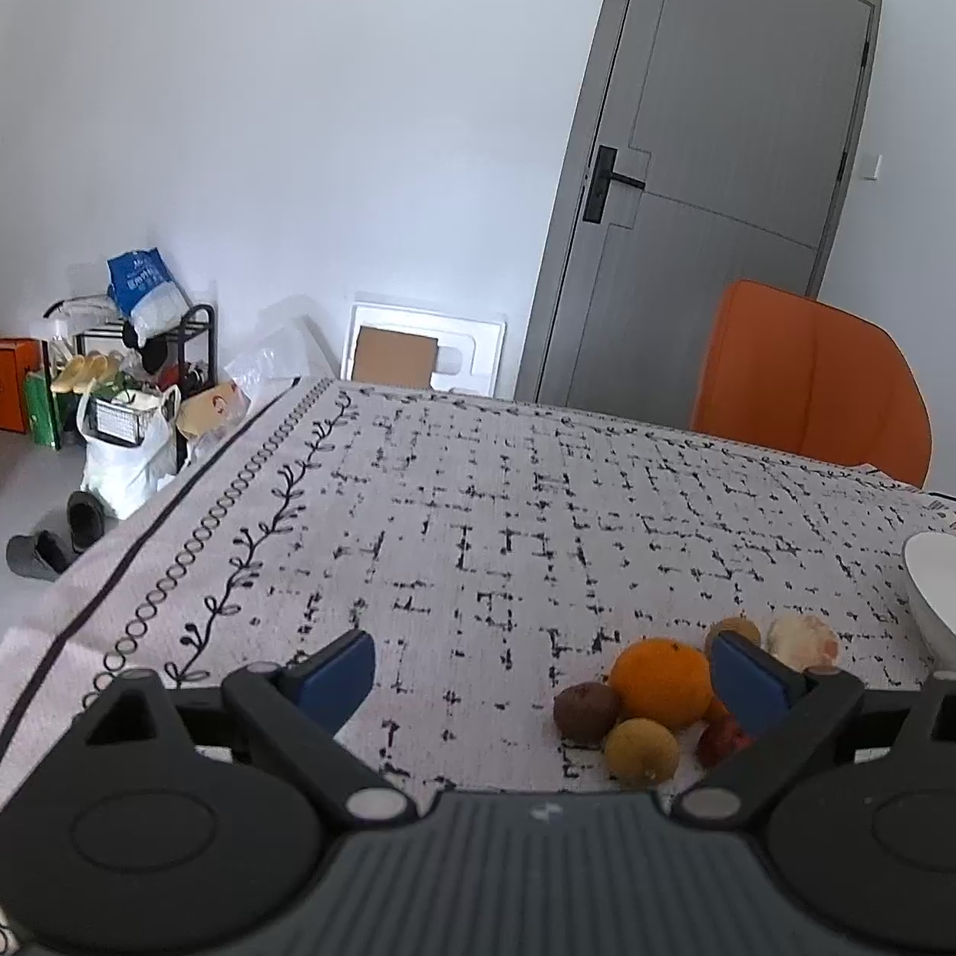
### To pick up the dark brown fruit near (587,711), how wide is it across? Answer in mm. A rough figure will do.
25

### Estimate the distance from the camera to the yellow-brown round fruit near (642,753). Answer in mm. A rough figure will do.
189

